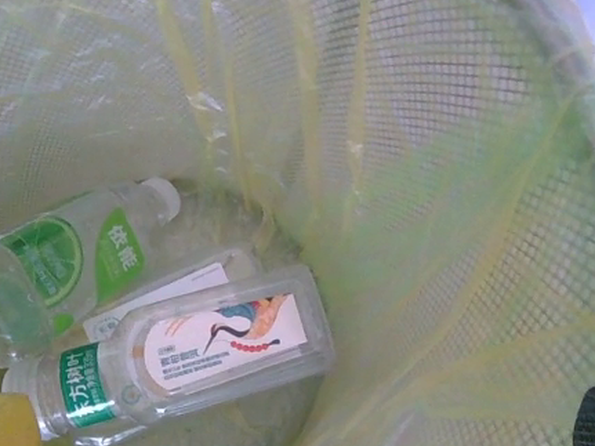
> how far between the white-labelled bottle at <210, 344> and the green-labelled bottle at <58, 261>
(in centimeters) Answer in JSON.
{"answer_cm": 8.8}
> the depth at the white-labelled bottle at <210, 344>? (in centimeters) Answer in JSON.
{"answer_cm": 26.2}
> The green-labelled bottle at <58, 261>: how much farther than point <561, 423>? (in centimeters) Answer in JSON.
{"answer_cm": 14.8}
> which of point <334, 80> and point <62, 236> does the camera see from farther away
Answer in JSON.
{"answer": "point <62, 236>"}
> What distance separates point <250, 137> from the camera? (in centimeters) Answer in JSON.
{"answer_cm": 30.2}
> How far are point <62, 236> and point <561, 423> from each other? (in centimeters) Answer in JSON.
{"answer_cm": 24.1}
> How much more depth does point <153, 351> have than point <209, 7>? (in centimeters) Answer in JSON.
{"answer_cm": 4.4}
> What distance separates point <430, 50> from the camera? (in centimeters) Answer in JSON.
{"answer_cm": 17.3}
